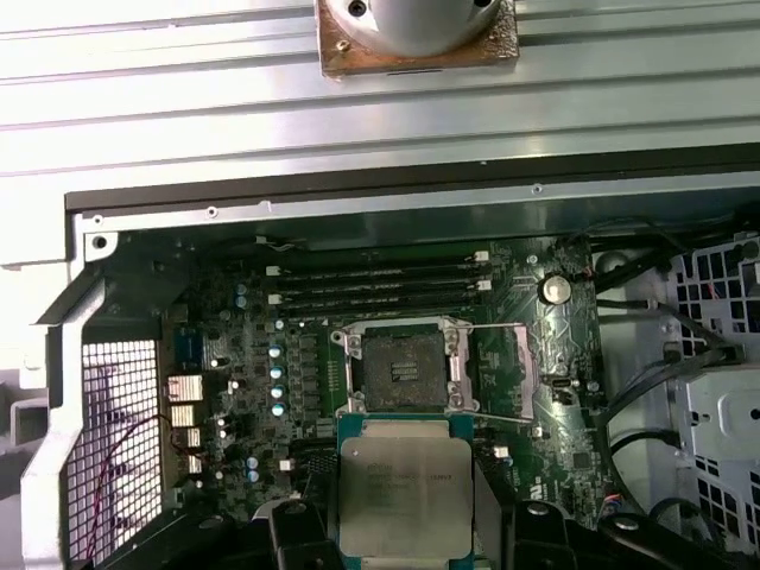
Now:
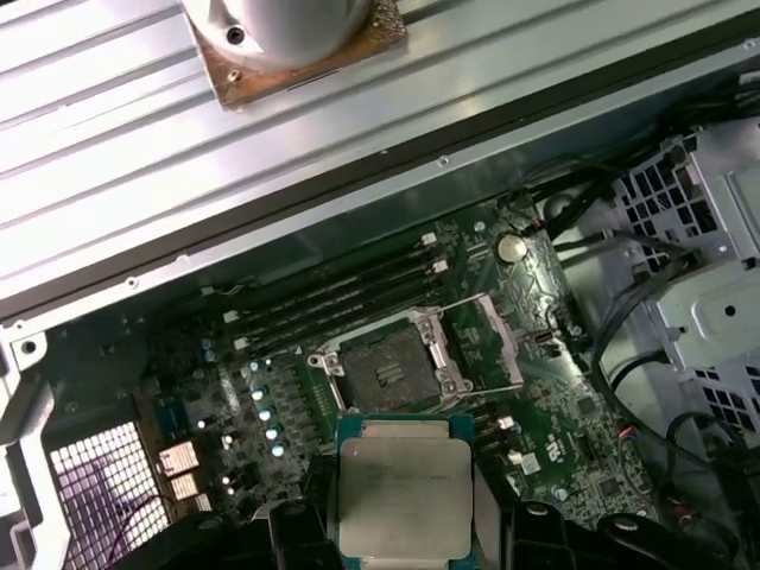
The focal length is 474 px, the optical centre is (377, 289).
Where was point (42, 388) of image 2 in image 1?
[97, 284]
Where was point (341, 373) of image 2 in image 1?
[359, 356]
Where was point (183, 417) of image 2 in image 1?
[198, 351]
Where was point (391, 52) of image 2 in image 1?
[497, 68]
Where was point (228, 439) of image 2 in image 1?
[234, 385]
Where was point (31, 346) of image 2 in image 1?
[102, 242]
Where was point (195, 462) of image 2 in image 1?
[199, 397]
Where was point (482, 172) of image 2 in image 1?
[552, 210]
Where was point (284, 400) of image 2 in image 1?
[297, 365]
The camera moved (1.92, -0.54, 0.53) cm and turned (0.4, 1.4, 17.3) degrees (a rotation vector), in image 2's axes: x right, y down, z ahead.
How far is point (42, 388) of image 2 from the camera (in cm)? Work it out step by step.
Same point in image 1: (97, 284)
Lens distortion: small
Corrected for the turn = (97, 284) rotated by (-0.4, -1.4, -17.3) degrees = (93, 374)
Shift in x = 93 − 42 = 51 px
Pixels from centre = 93 − 377 = -284 px
Depth = (focal length × move right − pixels from centre × move ahead) ÷ shift = (474 × 1.92 − (-284) × 0.53) ÷ 51 = (910.08 − (-150.52)) ÷ 51 = 1060.6 ÷ 51 = 20.8 cm
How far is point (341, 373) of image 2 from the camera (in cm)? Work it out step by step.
Same point in image 1: (359, 356)
Lens distortion: small
Corrected for the turn = (359, 356) rotated by (-0.4, -1.4, -17.3) degrees = (369, 363)
Shift in x = 369 − 341 = 28 px
Pixels from centre = 369 − 377 = -8 px
Depth = (focal length × move right − pixels from centre × move ahead) ÷ shift = (474 × 1.92 − (-8) × 0.53) ÷ 28 = (910.08 − (-4.24)) ÷ 28 = 914.32 ÷ 28 = 32.7 cm
